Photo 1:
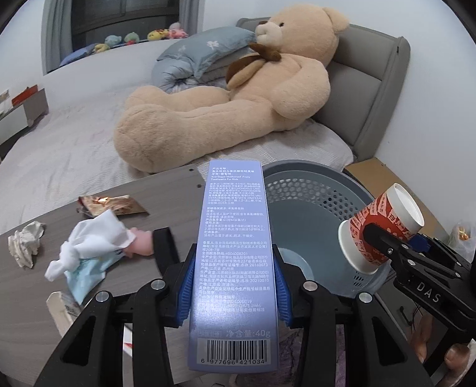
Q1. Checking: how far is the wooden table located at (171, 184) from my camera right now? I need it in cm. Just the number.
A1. 30.5

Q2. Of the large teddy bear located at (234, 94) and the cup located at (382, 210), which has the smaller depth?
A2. cup

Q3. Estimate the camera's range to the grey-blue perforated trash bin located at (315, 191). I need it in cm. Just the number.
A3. 37.0

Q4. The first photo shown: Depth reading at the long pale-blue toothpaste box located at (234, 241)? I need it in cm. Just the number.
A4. 10.5

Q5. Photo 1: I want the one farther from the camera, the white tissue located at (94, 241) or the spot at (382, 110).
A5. spot at (382, 110)

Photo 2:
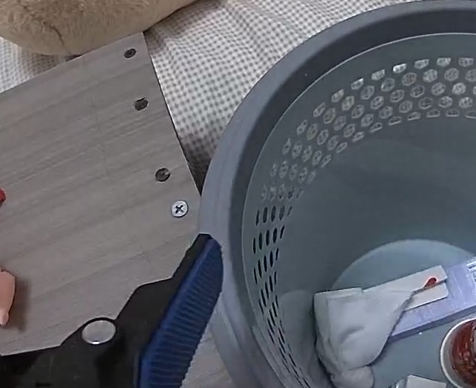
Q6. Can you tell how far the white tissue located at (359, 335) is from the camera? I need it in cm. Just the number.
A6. 34.4

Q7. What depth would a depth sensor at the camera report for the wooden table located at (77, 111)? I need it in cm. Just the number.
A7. 25.6

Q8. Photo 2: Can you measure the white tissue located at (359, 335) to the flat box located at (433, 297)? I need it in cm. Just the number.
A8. 7.2

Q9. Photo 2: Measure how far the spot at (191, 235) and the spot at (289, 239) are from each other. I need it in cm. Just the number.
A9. 8.8

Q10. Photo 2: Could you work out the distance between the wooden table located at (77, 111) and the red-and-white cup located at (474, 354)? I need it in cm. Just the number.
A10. 32.3

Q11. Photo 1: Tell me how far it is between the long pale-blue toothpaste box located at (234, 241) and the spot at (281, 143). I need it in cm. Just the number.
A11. 60.9

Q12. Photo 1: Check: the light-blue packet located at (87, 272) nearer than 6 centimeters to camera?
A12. No.

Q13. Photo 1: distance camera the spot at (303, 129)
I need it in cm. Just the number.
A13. 77.5

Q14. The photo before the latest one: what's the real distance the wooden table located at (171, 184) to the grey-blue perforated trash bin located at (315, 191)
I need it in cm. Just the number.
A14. 27.6

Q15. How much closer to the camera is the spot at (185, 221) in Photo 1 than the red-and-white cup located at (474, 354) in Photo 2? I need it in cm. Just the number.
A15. 4.5

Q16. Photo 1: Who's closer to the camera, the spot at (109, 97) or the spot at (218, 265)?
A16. spot at (218, 265)

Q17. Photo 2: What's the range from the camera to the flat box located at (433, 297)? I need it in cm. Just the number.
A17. 35.3

